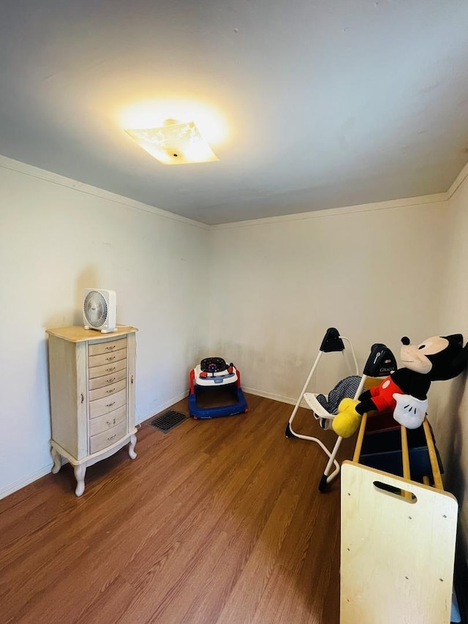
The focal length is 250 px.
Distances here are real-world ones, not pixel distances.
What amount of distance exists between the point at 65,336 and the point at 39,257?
635 millimetres

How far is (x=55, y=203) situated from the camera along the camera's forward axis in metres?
1.89

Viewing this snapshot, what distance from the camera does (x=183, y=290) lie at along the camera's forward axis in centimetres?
312

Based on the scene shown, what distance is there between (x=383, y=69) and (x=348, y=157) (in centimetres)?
65

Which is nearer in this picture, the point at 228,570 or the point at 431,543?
the point at 431,543

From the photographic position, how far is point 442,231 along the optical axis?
7.27 ft

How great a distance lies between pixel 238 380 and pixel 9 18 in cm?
288

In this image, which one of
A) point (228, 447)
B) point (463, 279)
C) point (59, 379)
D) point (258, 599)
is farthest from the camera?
point (228, 447)

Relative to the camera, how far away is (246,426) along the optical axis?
2635 mm

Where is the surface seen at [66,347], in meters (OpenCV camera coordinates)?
(-1.14, 0.24, 1.73)

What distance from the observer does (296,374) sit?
306cm

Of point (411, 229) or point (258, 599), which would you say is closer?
point (258, 599)

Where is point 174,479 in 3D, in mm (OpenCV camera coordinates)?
(-449, 1263, 1918)

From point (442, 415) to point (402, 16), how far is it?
6.63ft

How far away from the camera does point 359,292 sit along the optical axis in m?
2.62

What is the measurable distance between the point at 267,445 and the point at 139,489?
1.11 metres

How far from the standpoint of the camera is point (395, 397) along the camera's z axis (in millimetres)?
1321

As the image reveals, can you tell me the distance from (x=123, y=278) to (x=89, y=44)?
1.76 meters

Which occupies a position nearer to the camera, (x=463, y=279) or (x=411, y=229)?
(x=463, y=279)

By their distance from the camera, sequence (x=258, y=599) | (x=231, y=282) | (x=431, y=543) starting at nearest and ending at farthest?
(x=431, y=543)
(x=258, y=599)
(x=231, y=282)

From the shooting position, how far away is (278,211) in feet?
9.08

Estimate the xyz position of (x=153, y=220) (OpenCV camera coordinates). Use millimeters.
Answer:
(-840, -950, 2645)

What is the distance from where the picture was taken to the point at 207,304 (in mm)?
3582
